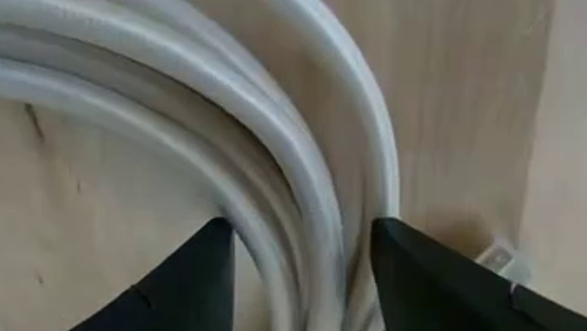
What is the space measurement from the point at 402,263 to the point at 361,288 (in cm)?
2.4

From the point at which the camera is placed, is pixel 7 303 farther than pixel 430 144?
Yes

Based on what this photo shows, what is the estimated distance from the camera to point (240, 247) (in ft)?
0.375

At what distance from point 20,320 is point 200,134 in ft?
0.220

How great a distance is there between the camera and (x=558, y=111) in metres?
0.091

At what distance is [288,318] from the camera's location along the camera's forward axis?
0.111 metres

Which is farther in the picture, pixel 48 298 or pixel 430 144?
pixel 48 298

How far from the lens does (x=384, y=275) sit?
0.328ft

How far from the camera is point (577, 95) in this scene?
89 millimetres

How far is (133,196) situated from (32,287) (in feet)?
0.115

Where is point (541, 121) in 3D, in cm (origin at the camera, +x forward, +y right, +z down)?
(9.3, 4.2, -0.8)

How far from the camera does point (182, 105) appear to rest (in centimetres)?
9.0

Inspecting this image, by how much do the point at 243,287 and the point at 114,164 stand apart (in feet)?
0.131

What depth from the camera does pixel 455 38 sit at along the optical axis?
0.278 ft

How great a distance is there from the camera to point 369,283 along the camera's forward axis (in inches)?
4.41

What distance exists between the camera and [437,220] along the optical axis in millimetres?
105

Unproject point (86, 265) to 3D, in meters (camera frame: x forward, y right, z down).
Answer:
(0.113, -0.044, 0.021)

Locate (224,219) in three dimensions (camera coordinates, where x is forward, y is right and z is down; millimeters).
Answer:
(101, -13, 10)

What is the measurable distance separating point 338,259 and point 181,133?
0.038 m

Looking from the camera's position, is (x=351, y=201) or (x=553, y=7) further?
(x=351, y=201)

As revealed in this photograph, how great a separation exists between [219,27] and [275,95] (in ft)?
0.048
